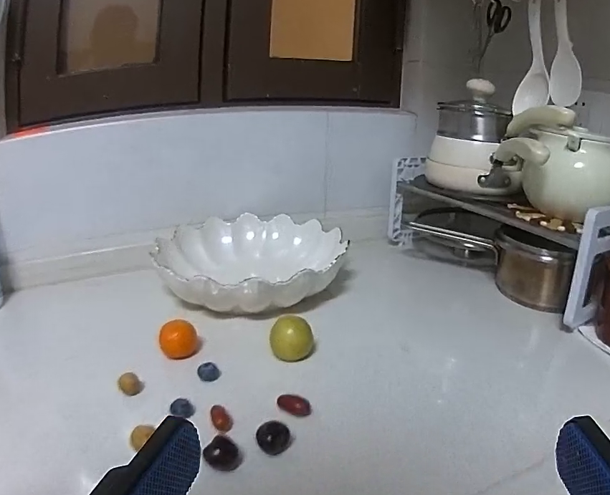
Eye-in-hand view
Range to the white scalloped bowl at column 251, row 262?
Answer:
71.6 cm
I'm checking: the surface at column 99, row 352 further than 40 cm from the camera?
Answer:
yes
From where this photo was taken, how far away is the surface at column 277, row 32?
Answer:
75.9 cm
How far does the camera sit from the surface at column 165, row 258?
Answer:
63.3 cm
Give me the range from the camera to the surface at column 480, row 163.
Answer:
63.9 cm
